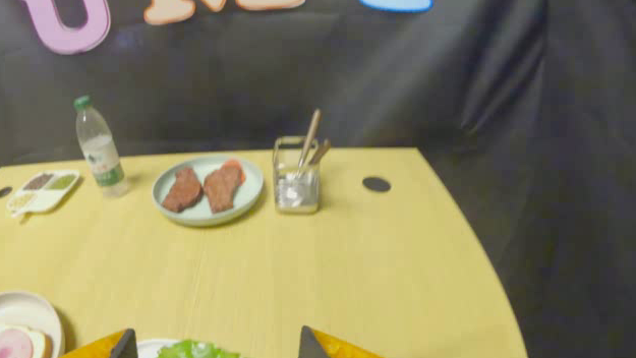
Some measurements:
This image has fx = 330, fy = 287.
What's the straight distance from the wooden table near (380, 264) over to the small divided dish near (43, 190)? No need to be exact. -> 71 centimeters
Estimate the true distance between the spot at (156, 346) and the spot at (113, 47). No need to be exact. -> My estimate is 77 centimeters.
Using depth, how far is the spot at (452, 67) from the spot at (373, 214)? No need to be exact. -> Just about 47 centimeters.
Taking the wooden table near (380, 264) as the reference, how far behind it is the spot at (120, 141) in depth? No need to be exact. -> About 31 centimeters.
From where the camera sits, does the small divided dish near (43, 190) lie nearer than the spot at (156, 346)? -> No
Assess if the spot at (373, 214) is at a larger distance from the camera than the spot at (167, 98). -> No
